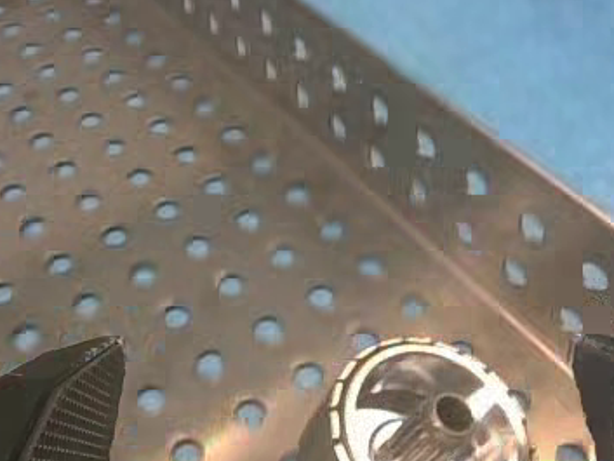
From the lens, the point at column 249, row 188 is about 0.214 metres away.
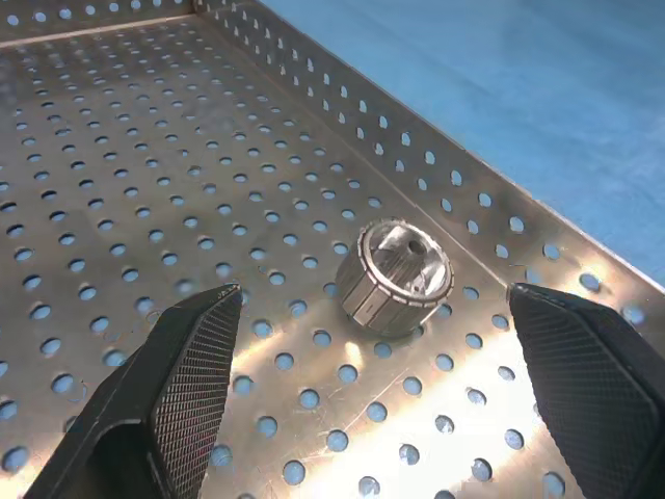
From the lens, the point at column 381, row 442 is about 0.145 metres away.
